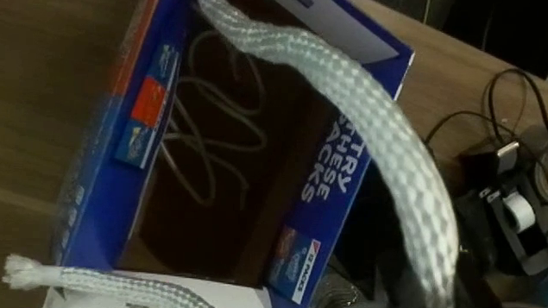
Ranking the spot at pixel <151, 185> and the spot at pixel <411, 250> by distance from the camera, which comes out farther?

the spot at pixel <151, 185>

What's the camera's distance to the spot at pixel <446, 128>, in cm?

67.6 centimeters

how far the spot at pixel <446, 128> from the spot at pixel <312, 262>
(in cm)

31.3 centimeters

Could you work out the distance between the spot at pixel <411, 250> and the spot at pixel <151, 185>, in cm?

47.4 centimeters

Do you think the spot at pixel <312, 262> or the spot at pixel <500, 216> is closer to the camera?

the spot at pixel <312, 262>

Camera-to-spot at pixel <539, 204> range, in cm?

67.1 centimeters

